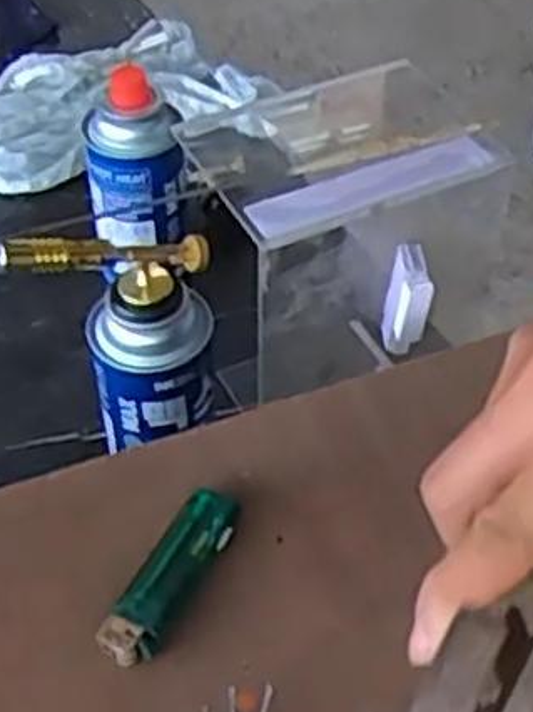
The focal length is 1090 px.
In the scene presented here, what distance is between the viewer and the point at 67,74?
0.942m

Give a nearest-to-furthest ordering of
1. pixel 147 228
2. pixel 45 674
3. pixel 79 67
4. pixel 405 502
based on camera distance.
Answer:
pixel 45 674
pixel 405 502
pixel 147 228
pixel 79 67

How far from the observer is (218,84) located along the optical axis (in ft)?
3.199

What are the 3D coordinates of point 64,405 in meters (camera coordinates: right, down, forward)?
(-0.138, 0.033, 0.751)

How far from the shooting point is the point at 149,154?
701 millimetres

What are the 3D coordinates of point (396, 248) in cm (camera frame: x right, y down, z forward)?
(7.2, -6.0, 59.6)

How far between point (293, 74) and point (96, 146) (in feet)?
4.825

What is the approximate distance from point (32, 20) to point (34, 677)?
79.1cm

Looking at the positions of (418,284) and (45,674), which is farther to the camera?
(418,284)

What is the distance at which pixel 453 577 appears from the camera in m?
0.322

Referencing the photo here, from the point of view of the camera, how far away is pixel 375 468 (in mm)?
485

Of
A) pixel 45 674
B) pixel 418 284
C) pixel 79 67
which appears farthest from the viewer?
pixel 79 67

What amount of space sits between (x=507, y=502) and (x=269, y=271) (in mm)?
264

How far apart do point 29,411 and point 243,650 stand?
1.186 feet

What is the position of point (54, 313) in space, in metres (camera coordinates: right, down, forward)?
(-0.156, -0.032, 0.810)

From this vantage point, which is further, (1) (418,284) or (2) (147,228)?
(2) (147,228)

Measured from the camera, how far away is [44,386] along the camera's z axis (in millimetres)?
759

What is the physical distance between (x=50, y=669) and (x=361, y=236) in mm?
275

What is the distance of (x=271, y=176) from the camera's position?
92.8 centimetres

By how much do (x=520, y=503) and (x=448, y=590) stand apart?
3.4 cm

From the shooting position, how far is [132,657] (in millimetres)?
422

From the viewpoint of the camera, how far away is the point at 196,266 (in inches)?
22.59

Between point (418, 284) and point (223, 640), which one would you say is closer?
point (223, 640)
